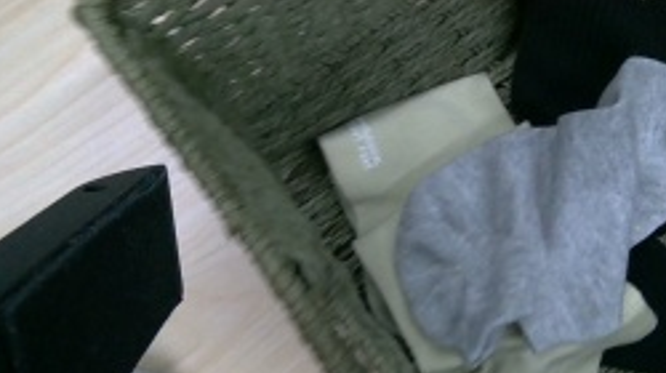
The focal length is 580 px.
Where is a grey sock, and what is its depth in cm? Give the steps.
Pixel: (528, 219)
Edge pixels: (511, 134), (620, 323)
Size in pixels = √((620 - 511)² + (323 - 134)²) = 218 px
Real size ≈ 7.5 cm
Depth = focal length × real size / size in pixels = 580 × 7.5 / 218 = 20.0 cm
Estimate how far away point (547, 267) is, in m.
0.196
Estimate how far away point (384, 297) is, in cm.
21.5
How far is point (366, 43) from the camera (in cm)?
25.9
